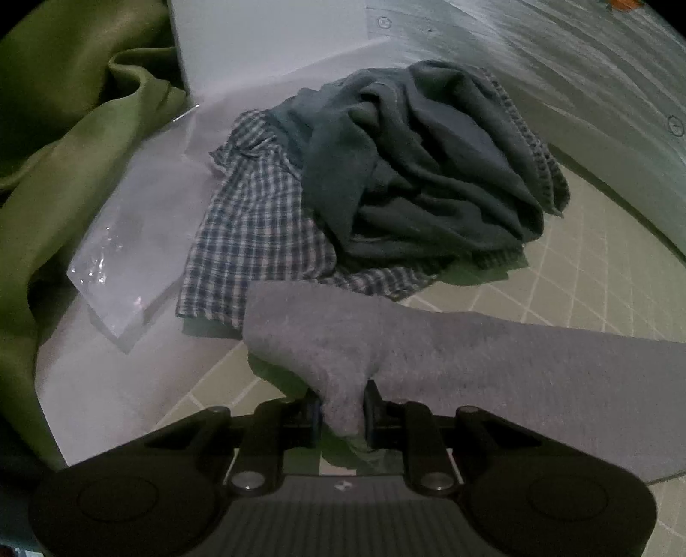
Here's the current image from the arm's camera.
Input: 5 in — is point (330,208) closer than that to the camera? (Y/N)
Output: N.
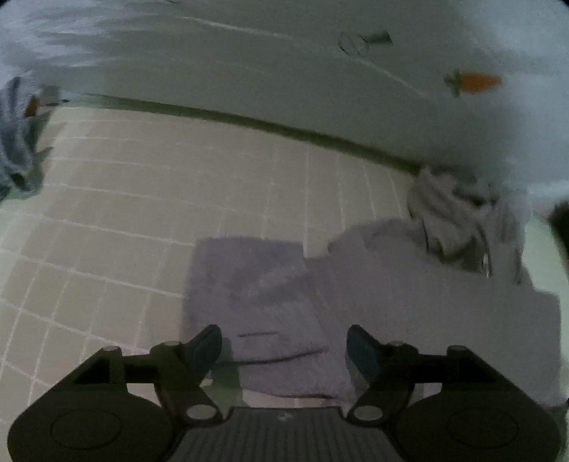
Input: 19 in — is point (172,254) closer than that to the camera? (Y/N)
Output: Y.
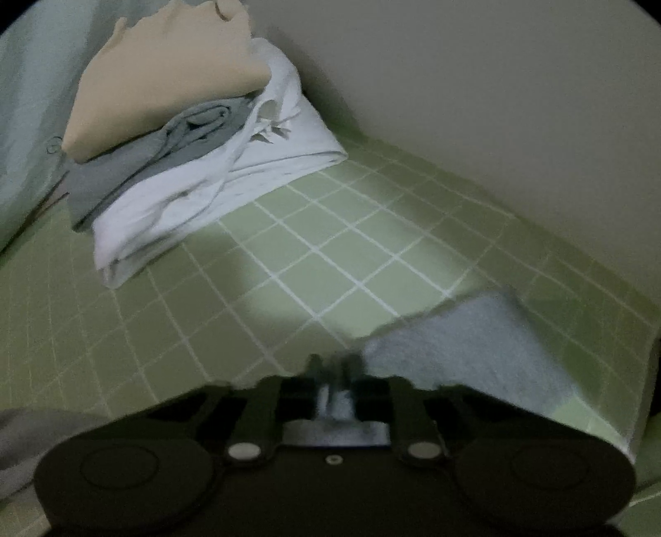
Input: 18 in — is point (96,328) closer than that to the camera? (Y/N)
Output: Y.
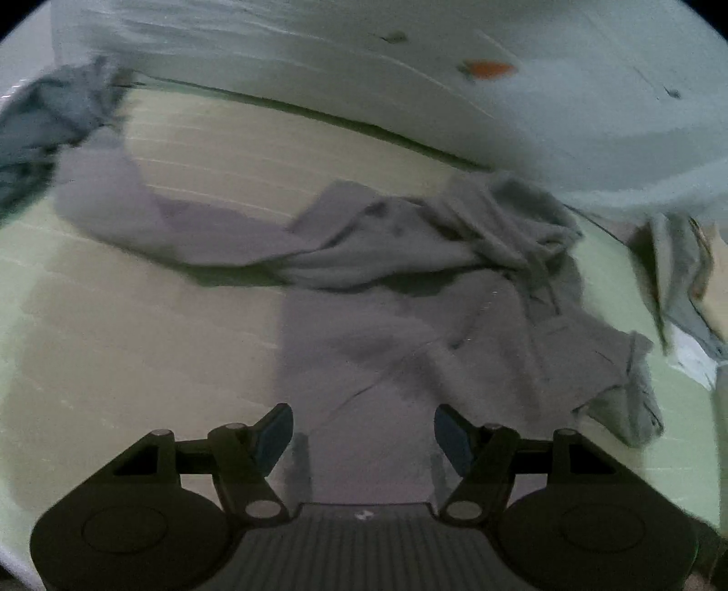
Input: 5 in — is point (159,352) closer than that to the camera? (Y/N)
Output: N.
